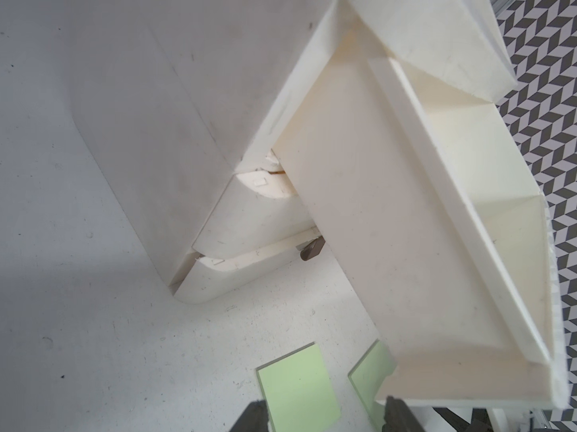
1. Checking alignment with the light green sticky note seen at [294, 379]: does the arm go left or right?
left
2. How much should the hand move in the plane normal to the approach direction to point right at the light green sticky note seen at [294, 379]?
0.021 m left and 0.148 m down
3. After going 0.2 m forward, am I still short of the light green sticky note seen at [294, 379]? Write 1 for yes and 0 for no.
0
